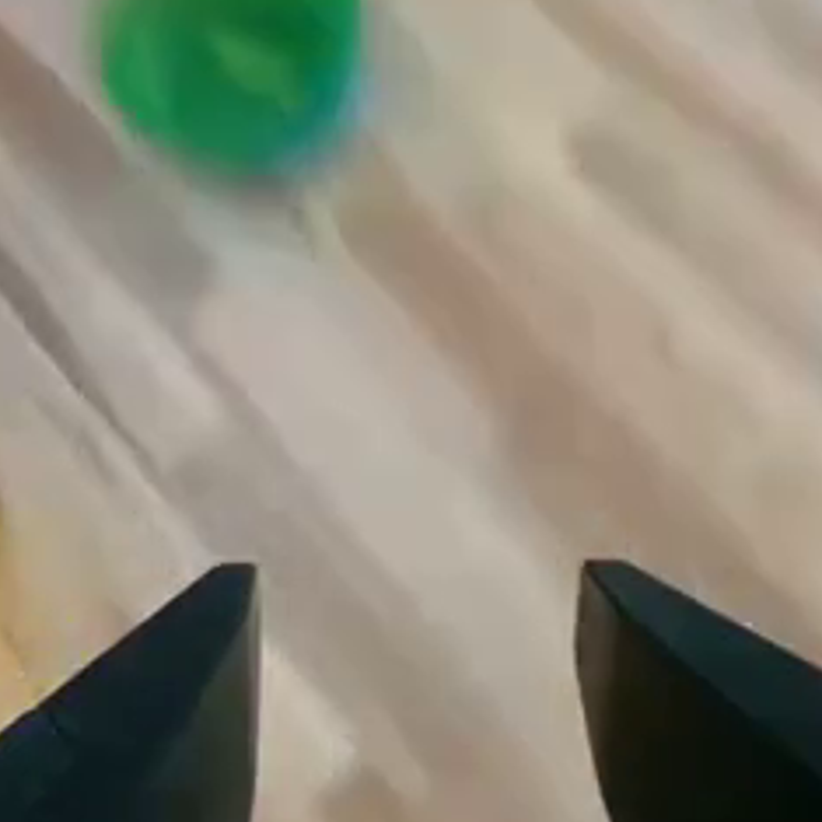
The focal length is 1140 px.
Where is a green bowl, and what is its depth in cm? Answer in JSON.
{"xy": [229, 15], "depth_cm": 53.0}
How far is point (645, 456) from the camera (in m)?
0.454
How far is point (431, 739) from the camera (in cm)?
45.4
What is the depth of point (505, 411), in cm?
46.8
